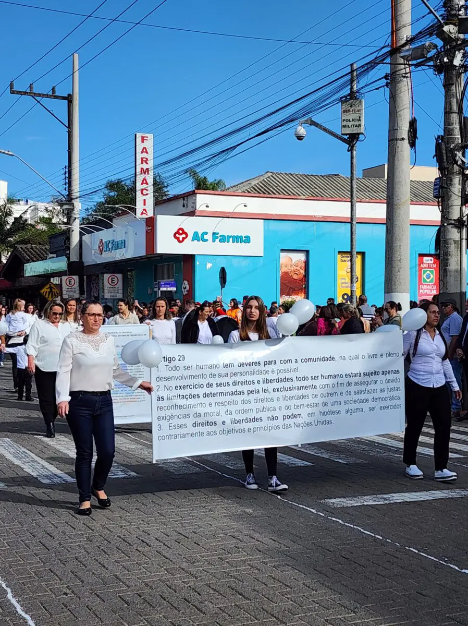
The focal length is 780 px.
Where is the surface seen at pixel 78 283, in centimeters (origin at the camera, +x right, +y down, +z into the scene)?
(-586, -113, 2942)

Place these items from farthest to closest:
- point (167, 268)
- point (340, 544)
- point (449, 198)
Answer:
point (167, 268)
point (449, 198)
point (340, 544)

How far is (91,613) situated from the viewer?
4.50 m

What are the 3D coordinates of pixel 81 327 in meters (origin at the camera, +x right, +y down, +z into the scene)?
(-2.22, 0.21, 11.34)

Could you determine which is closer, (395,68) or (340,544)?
(340,544)

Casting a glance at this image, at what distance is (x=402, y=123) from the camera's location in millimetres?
14750

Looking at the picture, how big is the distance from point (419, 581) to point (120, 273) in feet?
107

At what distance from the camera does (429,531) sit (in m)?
6.20

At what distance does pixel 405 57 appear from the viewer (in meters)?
14.1

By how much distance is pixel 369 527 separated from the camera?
247 inches

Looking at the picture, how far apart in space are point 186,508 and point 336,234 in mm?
26399

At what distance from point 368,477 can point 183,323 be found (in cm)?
506

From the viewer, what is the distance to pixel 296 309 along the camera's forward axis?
25.1 feet

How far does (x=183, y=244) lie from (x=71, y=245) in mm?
4156

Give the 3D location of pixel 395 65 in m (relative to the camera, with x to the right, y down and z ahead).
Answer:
(3.08, -4.70, 14.86)

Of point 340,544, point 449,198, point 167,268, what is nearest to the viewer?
point 340,544

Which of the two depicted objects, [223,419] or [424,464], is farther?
[424,464]

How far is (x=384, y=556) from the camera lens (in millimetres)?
5543

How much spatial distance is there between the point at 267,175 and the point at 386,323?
26564 millimetres

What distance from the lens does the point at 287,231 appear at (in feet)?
103

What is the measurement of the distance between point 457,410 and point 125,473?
7.02 m

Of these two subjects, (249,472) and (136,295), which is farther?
(136,295)

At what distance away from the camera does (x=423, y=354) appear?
26.2 feet
